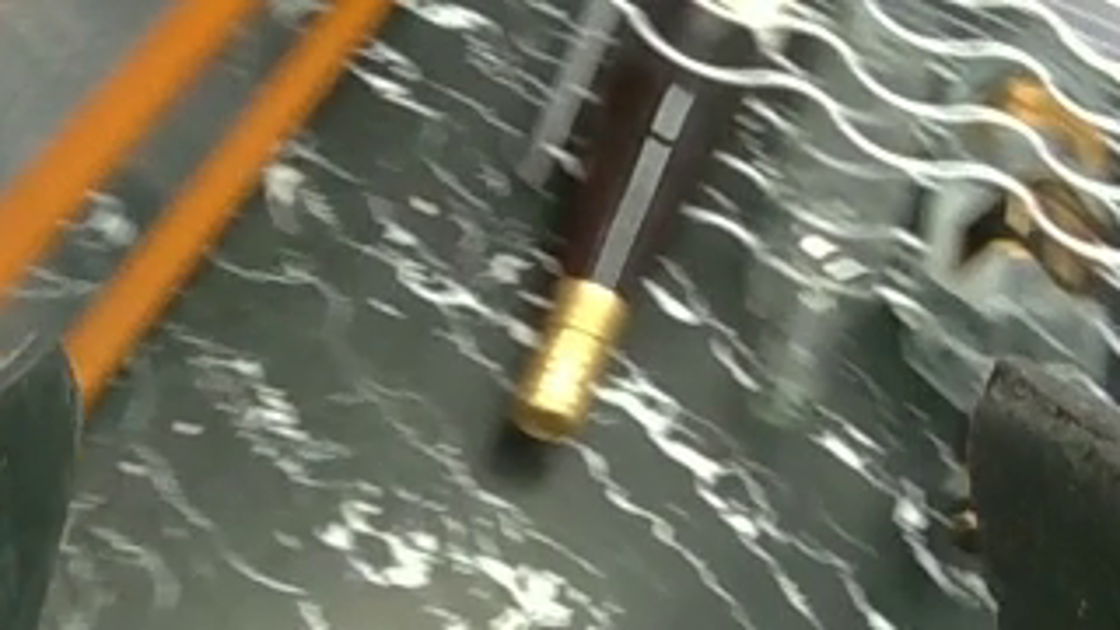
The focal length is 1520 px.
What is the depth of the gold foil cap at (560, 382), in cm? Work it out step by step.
Actual size: about 6.8 cm
Edge pixels: (539, 440), (597, 286)
Size in the image = sqrt((597 - 539)^2 + (440 - 286)^2) = 165 px
Depth = focal length * actual size / size in the image = 1520 * 6.8 / 165 = 62.6 cm
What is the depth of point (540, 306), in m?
0.676
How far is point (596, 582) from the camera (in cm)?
60.5
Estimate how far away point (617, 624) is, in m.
0.596
